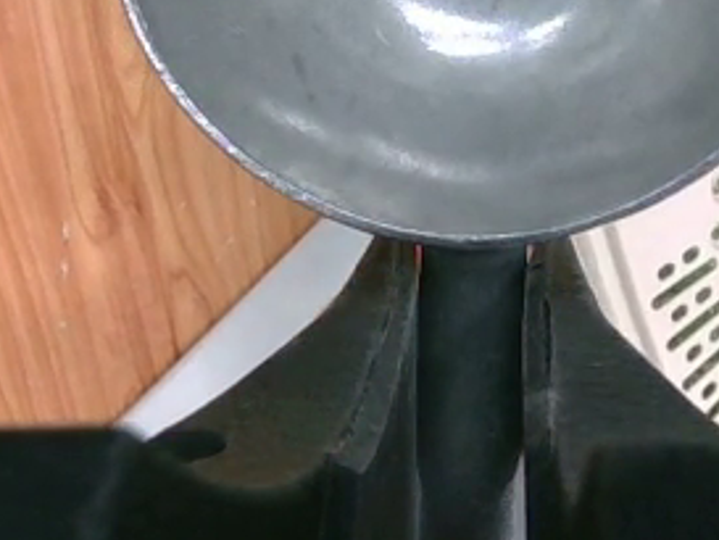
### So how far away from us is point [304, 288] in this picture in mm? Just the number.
329

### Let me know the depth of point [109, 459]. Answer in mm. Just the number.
41

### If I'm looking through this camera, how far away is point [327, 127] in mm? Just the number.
119

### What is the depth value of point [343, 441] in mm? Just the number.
79

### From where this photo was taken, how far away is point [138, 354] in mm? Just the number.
325

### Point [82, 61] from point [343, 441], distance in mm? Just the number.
247

